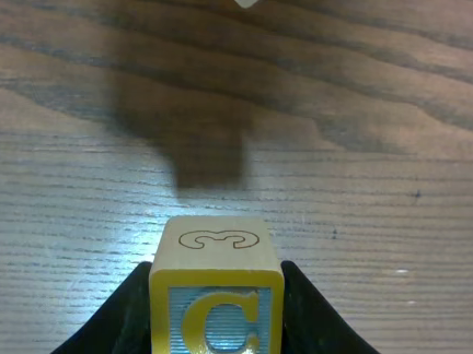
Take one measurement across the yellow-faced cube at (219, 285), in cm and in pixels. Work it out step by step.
Physical size ≈ 2.9 cm
Opposite edges: (149, 285), (283, 285)
Size in pixels = 283 - 149 = 134 px
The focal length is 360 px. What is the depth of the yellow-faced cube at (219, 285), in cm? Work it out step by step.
Depth = focal length * physical size / size in pixels = 360 * 2.9 / 134 = 7.8 cm
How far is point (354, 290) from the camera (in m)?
0.156
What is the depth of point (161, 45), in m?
0.123
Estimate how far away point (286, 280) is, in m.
0.079
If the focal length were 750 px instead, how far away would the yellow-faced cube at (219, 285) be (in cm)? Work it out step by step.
Depth = focal length * physical size / size in pixels = 750 * 2.9 / 134 = 16.2 cm
